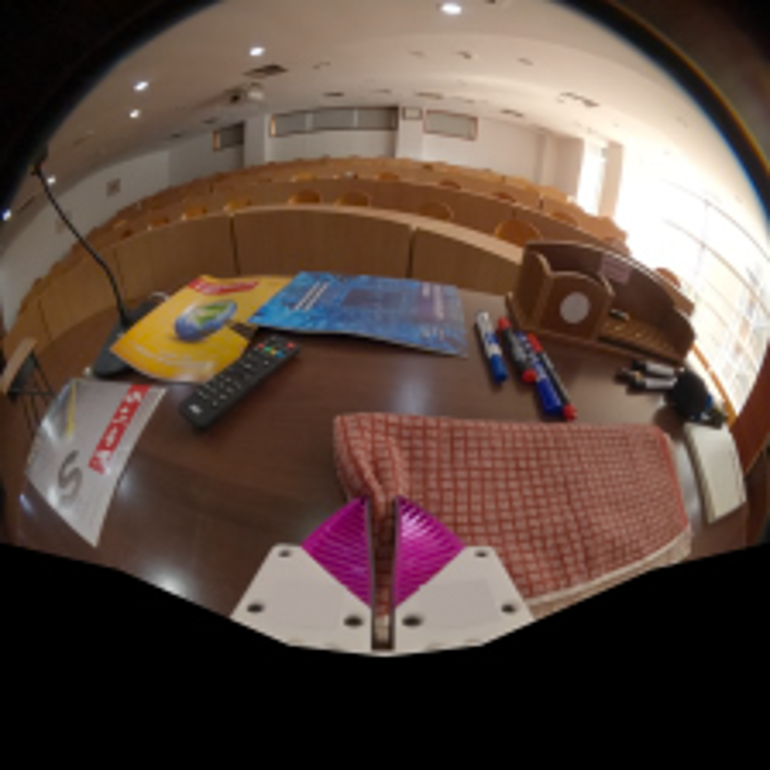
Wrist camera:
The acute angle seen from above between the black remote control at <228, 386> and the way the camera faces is 23 deg.
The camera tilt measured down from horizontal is 43 deg.
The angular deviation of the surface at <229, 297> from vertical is 87 deg.
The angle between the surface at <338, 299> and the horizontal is 2 deg.
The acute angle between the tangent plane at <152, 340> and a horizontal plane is 27 deg.
